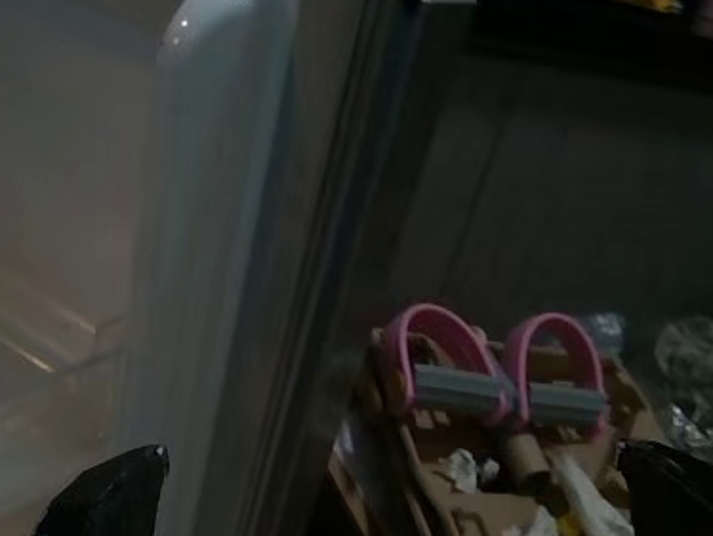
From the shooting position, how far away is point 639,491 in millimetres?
103

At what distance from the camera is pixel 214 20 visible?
8.51 inches

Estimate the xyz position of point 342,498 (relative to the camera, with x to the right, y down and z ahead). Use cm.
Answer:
(-1.4, 22.4, 73.3)

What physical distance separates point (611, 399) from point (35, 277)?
2.325 ft

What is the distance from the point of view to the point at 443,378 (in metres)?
0.694

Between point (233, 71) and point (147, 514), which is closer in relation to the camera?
point (147, 514)

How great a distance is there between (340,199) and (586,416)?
59.6cm

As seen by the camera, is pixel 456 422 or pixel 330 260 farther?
pixel 456 422

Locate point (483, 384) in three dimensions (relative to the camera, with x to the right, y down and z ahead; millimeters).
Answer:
(118, 108, 715)

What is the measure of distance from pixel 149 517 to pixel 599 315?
41.90 inches

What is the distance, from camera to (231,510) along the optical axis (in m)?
0.321

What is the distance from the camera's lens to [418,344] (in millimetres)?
745

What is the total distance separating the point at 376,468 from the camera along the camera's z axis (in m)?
0.748

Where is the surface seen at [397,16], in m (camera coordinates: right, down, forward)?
(0.011, -0.071, 0.225)

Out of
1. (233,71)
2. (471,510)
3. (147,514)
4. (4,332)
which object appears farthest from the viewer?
(471,510)

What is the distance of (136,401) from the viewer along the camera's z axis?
27.3 centimetres

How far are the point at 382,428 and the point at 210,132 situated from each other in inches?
22.14

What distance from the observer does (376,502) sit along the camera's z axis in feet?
2.412

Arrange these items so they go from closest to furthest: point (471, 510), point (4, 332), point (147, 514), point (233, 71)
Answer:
point (147, 514) → point (233, 71) → point (4, 332) → point (471, 510)

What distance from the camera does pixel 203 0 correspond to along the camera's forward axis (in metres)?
0.217

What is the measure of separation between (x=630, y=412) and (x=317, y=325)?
68.3 cm

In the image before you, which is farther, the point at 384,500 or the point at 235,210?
the point at 384,500

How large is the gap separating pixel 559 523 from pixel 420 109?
1.875 feet
